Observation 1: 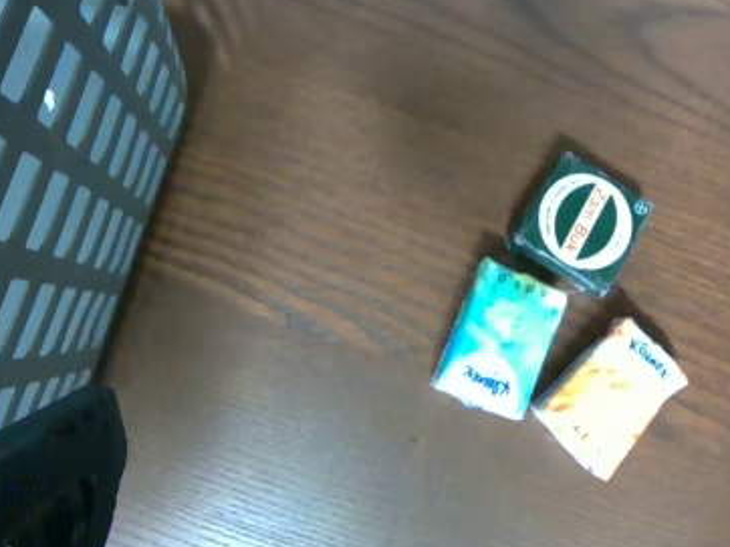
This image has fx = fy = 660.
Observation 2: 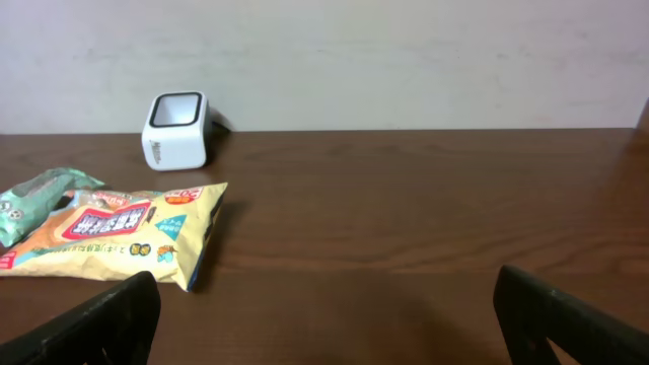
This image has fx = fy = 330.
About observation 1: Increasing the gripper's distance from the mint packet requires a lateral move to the left.
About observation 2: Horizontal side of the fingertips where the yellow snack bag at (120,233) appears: left
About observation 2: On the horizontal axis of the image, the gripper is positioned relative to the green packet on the right.
